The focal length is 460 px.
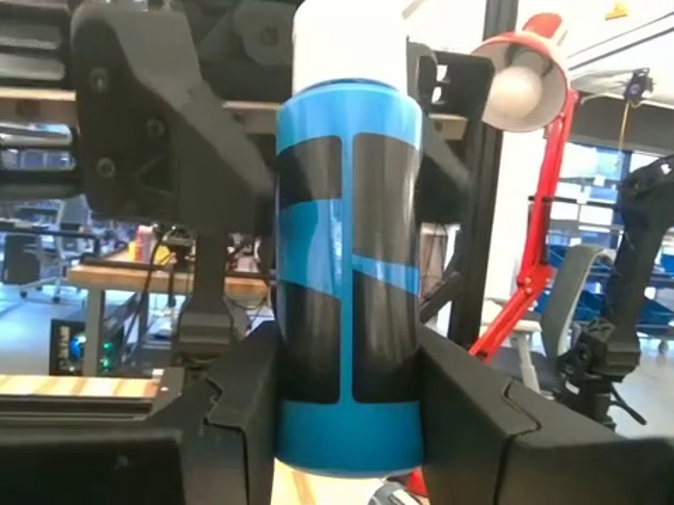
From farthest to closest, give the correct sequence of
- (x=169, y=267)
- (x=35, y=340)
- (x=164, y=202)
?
(x=35, y=340) → (x=169, y=267) → (x=164, y=202)

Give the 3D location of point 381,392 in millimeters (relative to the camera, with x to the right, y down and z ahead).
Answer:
(8, 25, 83)

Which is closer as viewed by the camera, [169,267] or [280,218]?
[280,218]

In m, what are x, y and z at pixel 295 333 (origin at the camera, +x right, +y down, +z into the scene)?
(-0.008, 0.015, 0.085)

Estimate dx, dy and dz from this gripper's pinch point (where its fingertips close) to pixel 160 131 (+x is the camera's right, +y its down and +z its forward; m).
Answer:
(-0.054, -0.055, 0.016)

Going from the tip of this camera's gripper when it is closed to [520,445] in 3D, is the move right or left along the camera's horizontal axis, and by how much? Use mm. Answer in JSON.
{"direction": "right", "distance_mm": 20}

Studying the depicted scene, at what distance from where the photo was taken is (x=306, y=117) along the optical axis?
8.6 centimetres

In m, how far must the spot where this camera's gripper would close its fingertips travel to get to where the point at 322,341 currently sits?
0.028

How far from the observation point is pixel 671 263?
197.81 inches

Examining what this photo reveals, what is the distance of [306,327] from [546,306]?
2.418 m

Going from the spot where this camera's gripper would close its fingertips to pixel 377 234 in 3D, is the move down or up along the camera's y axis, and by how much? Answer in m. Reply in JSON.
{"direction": "up", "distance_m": 0.023}

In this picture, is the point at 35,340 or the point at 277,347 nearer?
the point at 277,347

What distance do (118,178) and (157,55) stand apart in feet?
0.121

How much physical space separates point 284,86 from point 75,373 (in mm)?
2484

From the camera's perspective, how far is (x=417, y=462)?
0.282 ft

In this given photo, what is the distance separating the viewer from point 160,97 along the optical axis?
4.10 inches

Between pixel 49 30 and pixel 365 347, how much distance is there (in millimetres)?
122

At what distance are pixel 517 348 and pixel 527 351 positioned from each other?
3.20 inches

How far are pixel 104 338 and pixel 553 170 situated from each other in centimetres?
196.1

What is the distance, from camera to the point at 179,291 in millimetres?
1765

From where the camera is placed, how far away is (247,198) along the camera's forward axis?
0.086 meters

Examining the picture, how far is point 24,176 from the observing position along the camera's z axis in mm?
136

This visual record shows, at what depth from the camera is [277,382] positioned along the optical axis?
84 millimetres

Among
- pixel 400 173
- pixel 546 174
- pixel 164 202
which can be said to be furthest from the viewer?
pixel 546 174

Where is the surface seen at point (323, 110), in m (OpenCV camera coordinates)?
(-0.003, -0.027, 0.085)

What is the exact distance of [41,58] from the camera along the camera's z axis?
0.408 ft

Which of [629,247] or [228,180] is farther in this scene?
[629,247]
